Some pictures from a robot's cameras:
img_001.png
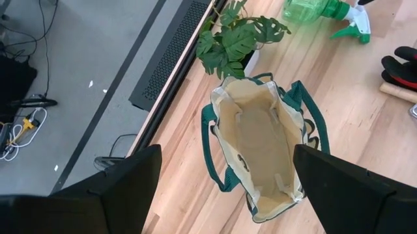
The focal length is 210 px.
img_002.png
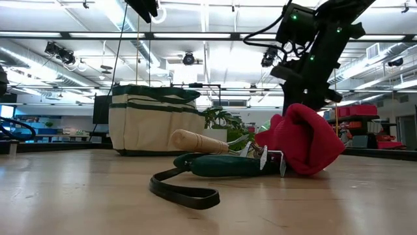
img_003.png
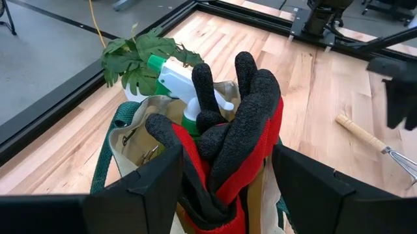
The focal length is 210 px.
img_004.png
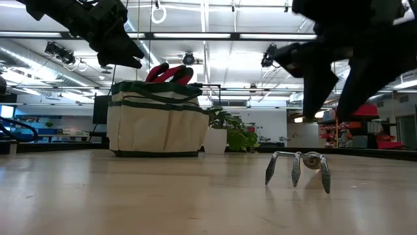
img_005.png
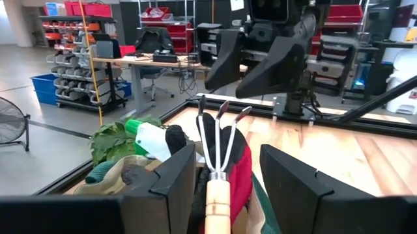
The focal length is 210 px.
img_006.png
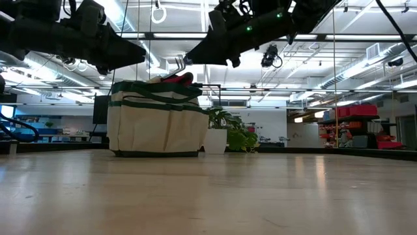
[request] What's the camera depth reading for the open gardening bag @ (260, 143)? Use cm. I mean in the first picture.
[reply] 42.2 centimeters
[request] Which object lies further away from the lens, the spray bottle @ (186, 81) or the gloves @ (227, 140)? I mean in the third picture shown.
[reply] The spray bottle
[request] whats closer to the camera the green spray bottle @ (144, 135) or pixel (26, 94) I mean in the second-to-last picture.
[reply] The green spray bottle @ (144, 135)
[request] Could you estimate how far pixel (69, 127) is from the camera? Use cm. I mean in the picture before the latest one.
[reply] 248.7 centimeters
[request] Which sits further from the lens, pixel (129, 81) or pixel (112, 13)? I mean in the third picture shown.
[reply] Pixel (112, 13)
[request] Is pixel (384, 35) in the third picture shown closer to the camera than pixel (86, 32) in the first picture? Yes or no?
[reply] No
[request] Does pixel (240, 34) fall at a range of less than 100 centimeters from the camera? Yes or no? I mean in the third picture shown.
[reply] Yes
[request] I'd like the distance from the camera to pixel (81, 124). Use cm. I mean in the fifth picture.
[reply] 254.9 centimeters
